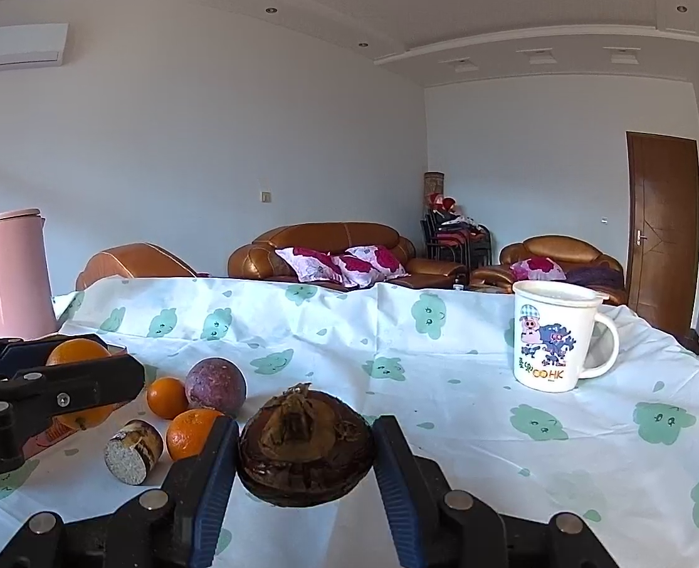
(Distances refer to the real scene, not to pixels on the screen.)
### Please determine how far apart the spot at (388, 164) and the spot at (483, 363) are. No need to be exact. Tell me briefly.
Roughly 4.1m.

### Please determine how far apart the spot at (77, 316) and the spot at (298, 18) are. No need to be exact. Tell me briefly.
Roughly 3.5m.

### Please determine how far apart the spot at (163, 196) and the spot at (328, 139) are. No need to be exact. Tell me briefly.
Roughly 1.8m.

### camera to the spot at (298, 18) distance pls
No need to be exact. Tell me briefly.
About 2.9m from the camera.

### Report the depth value at the spot at (388, 164). No need to be exact. Tell me briefly.
Looks like 4.3m.

### Quick one: depth of the spot at (328, 139)? No need to be exact. Tell me briefly.
It's about 3.6m away.

### Please determine whether the spot at (483, 363) is closer to the camera than the spot at (77, 316).
yes

